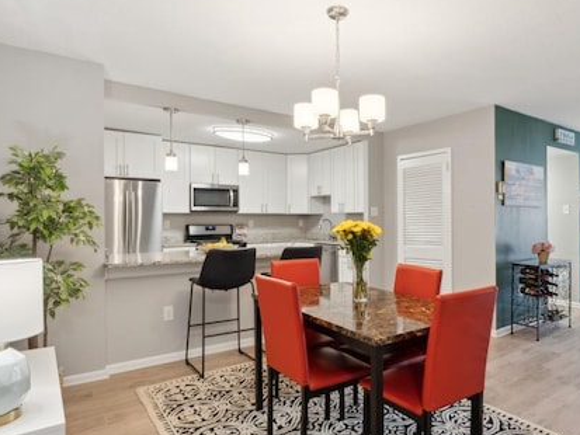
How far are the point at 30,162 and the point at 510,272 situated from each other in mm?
4262

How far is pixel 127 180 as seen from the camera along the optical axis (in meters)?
4.89

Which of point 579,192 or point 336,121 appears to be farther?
point 579,192

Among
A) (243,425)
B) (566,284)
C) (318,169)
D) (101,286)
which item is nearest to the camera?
(243,425)

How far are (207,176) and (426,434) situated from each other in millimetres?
5135

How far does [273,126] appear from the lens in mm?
4702

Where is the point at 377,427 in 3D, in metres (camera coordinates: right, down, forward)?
(0.36, 0.86, 1.60)

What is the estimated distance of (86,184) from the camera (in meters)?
3.29

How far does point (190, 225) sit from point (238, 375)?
137 inches

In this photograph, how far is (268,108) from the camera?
4.39 m

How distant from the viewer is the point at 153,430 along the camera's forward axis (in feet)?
8.32

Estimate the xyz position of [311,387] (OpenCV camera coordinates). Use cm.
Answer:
(11, 82, 194)

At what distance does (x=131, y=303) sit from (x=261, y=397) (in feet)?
4.94

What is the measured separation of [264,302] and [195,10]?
5.62 ft

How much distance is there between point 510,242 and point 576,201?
1833mm

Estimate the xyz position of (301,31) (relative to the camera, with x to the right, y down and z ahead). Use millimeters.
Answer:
(86, -1193, 2540)

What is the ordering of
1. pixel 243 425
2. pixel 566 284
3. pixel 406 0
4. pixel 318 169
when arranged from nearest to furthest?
pixel 406 0 < pixel 243 425 < pixel 566 284 < pixel 318 169

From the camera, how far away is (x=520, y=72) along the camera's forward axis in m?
2.96

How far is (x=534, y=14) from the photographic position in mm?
2107

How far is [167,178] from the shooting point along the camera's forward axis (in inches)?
231

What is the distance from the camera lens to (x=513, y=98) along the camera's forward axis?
3.65 meters

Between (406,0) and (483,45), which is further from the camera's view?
(483,45)

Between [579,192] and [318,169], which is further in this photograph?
[318,169]
